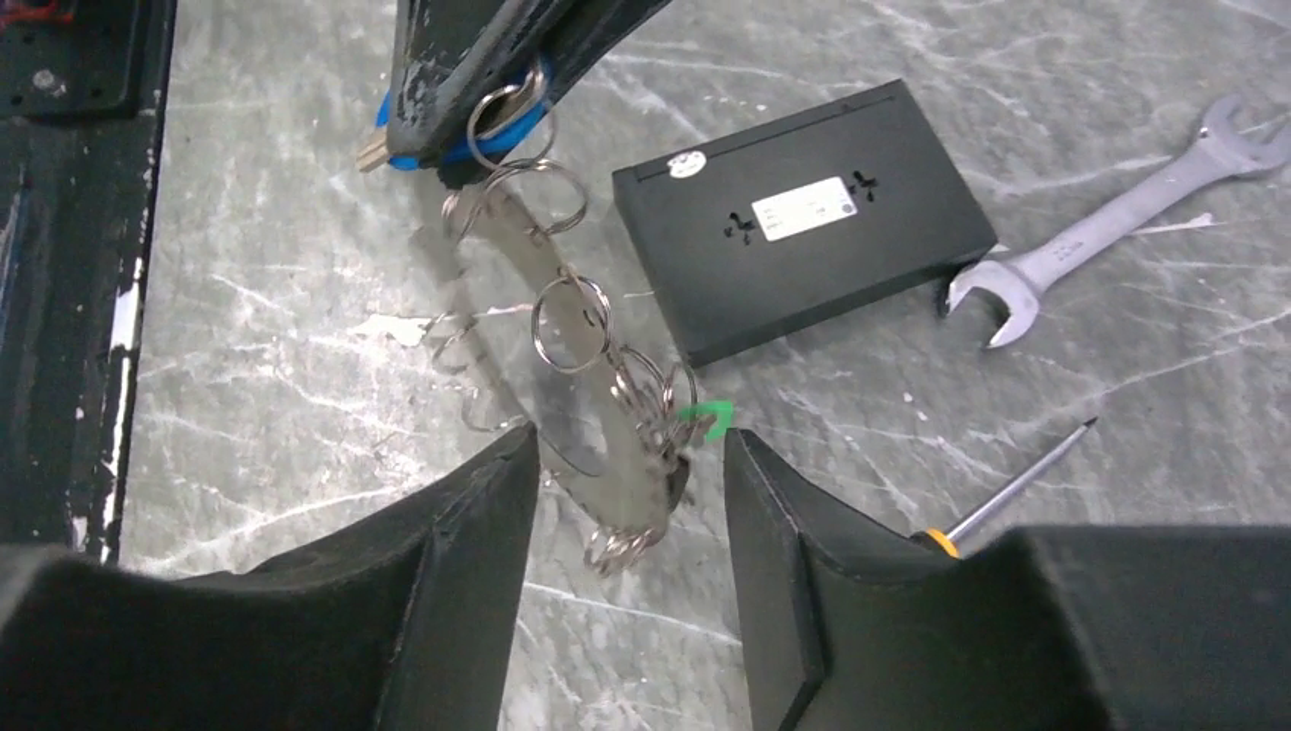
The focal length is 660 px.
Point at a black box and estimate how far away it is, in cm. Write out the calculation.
Pixel: (795, 220)
Edge pixels: (648, 272), (951, 160)
Apparent size = √((951 - 648)² + (272 - 160)²) = 323 px
True size ≈ 15.9 cm
Distance = focal length × true size / apparent size = 660 × 15.9 / 323 = 32.5 cm
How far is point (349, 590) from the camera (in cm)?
6.0
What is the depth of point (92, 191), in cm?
33.9
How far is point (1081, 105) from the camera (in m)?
0.36
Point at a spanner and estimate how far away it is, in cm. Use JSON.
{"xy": [1221, 156], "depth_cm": 34.4}
